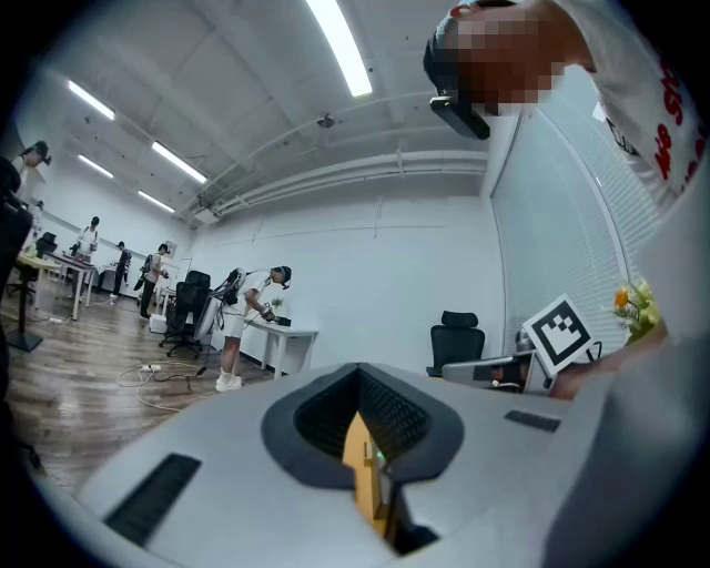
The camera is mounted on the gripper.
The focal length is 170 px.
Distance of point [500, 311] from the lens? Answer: 1197 mm
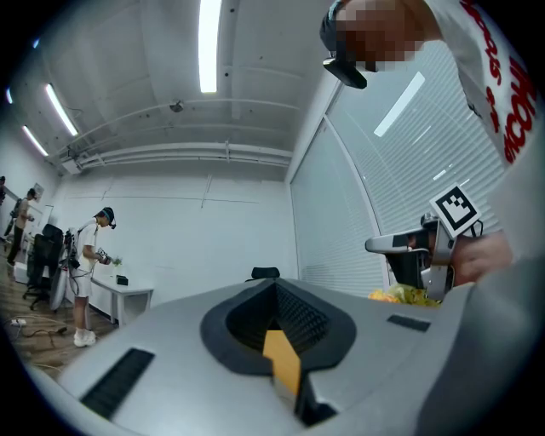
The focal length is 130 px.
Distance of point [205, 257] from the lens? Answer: 1556 mm
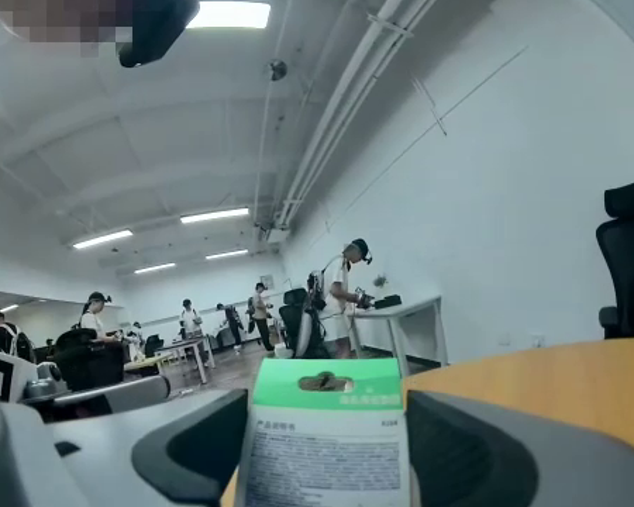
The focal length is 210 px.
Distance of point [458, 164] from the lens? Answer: 1429 mm
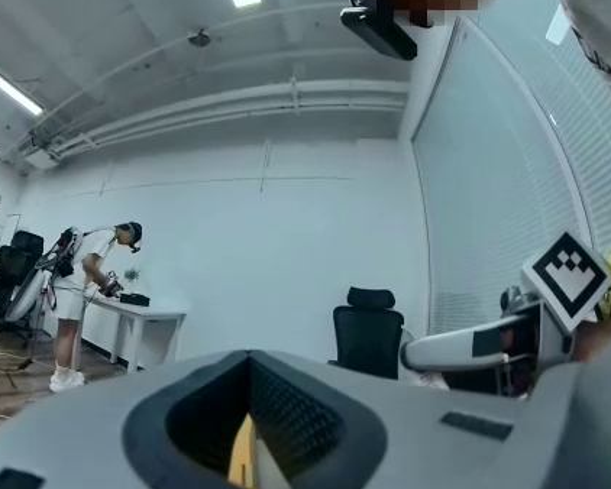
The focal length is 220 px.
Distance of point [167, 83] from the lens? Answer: 1970 mm
